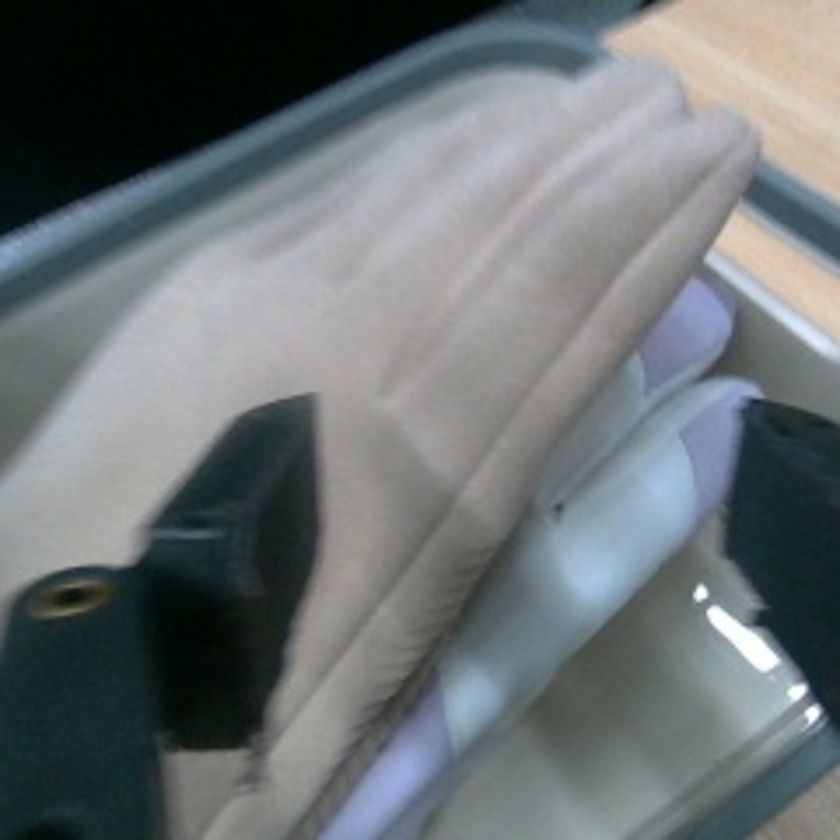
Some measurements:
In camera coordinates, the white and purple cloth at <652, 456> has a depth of 15.6 centimetres.
